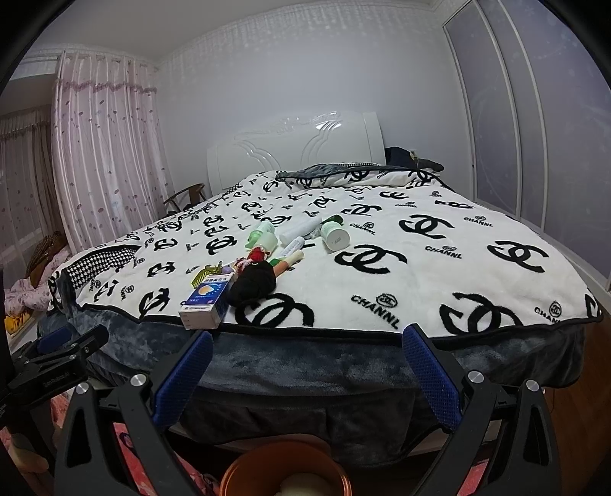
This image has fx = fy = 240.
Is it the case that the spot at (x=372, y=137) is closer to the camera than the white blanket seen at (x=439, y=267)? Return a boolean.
False
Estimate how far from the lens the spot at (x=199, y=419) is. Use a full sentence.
Seen from the camera, the spot at (x=199, y=419) lies at a depth of 0.290 m.
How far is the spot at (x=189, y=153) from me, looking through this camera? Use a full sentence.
From where the picture was taken, the spot at (x=189, y=153) is about 2.221 m away.
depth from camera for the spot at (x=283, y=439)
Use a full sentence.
The image puts the spot at (x=283, y=439) at a depth of 0.362 m.
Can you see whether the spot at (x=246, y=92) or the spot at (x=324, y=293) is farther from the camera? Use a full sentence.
Between the spot at (x=324, y=293) and the spot at (x=246, y=92), the one that lies farther from the camera is the spot at (x=246, y=92).
